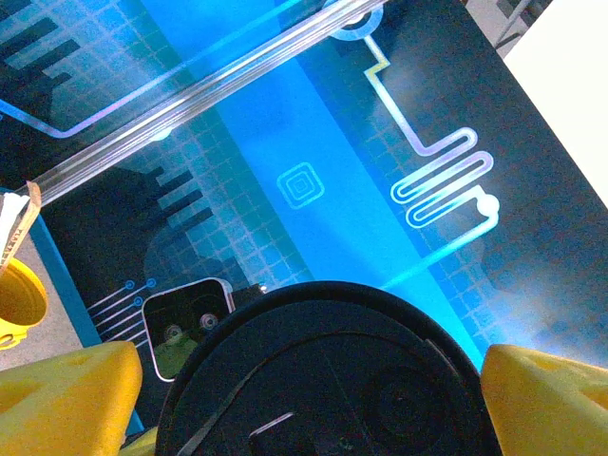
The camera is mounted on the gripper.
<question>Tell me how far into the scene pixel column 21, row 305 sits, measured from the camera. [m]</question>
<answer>0.451 m</answer>
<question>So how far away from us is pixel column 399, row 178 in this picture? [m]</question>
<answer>0.698 m</answer>
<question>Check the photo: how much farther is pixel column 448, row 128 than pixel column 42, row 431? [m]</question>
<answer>0.637 m</answer>
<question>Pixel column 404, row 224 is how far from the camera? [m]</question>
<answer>0.686 m</answer>
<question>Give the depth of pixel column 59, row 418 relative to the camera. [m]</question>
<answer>0.066 m</answer>
